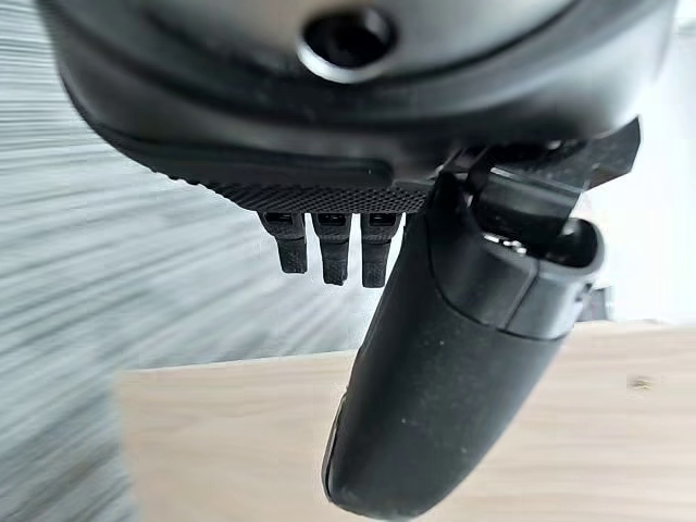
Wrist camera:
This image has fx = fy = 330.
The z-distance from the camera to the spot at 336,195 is 82 millimeters.
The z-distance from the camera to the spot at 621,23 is 36 millimeters.
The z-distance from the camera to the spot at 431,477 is 74 millimeters.
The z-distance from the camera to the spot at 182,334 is 681 millimeters.
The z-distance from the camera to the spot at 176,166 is 59 millimeters.
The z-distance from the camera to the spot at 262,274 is 875 millimeters.
